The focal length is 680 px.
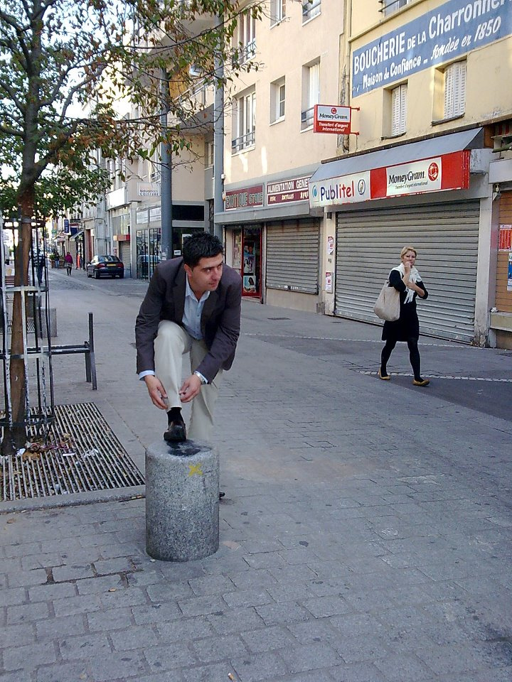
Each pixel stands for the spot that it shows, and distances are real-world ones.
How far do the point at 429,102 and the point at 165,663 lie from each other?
503 inches

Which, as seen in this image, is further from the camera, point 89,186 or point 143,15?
point 89,186

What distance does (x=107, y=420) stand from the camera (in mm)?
6844

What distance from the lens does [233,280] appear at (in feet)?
13.6

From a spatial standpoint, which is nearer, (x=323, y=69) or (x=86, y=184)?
(x=86, y=184)

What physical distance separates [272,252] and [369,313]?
20.7ft

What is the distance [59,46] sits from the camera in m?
6.54

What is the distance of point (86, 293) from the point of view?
27.9 m

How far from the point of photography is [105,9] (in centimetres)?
654

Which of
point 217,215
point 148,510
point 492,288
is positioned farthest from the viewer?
point 217,215

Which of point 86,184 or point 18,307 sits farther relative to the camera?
point 86,184

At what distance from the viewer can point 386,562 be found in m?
3.84

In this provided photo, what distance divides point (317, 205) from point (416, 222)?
152 inches

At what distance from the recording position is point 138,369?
158 inches

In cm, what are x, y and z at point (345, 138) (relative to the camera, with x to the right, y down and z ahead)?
(218, -496, 1667)

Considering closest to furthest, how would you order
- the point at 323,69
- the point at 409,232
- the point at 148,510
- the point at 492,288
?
the point at 148,510 < the point at 492,288 < the point at 409,232 < the point at 323,69

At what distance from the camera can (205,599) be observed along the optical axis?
3383 mm

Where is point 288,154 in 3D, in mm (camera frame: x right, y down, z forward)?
(951, -5485, 20047)

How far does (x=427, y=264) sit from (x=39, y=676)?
12.3m

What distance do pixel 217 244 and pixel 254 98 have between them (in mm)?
20458

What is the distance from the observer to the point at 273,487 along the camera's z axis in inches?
199

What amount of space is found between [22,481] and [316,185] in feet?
44.9

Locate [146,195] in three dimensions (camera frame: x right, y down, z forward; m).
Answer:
(-4.75, -6.33, 29.69)
